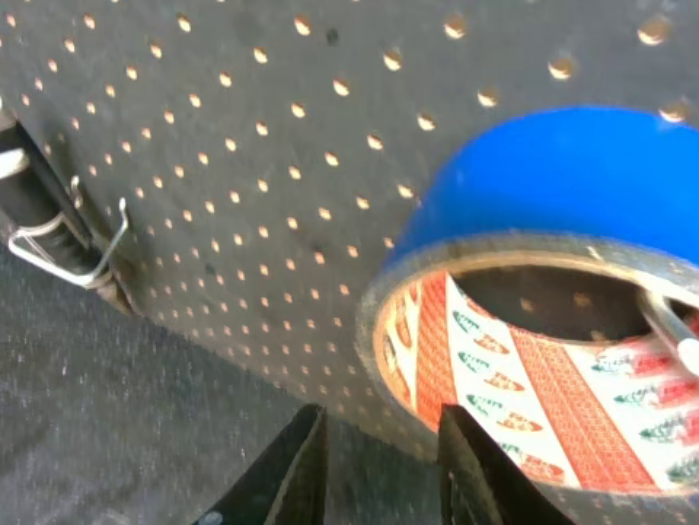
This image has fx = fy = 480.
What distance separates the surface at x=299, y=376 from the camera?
28.8 centimetres
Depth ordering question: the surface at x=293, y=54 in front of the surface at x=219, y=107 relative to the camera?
yes
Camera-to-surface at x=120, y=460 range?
28.1 centimetres
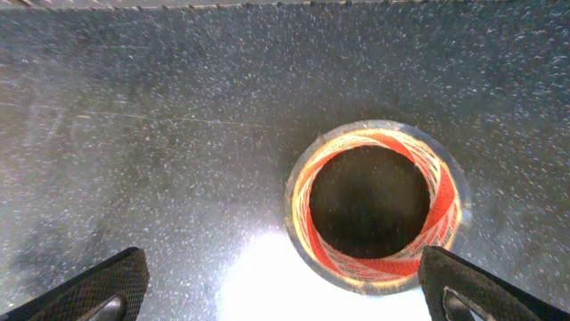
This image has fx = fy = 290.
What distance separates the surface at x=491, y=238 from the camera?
17.6 centimetres
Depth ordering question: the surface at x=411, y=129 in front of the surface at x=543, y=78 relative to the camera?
yes
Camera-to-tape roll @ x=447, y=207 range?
14.8 centimetres
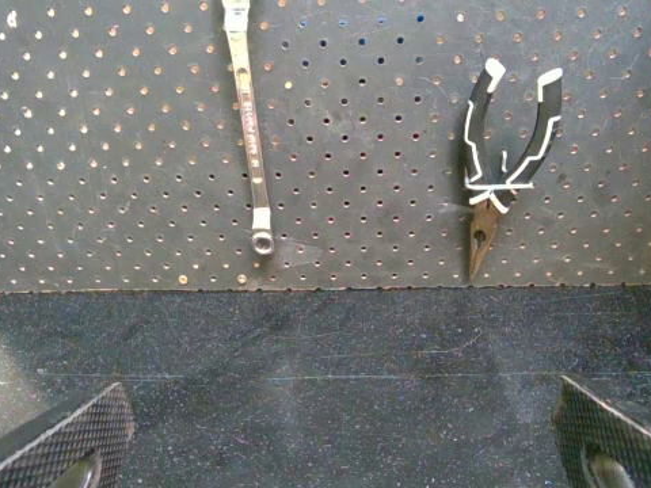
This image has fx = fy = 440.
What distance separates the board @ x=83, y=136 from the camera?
33.0 centimetres
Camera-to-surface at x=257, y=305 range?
36.9 centimetres
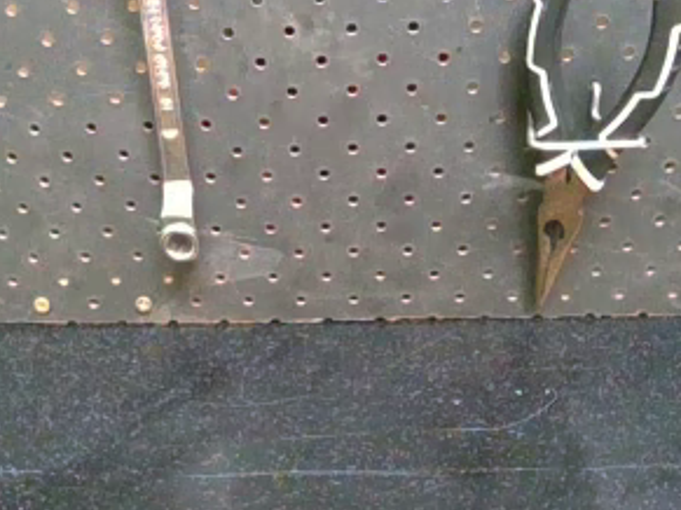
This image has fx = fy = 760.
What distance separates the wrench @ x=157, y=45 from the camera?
30.4 centimetres
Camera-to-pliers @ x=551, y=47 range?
30.1 centimetres
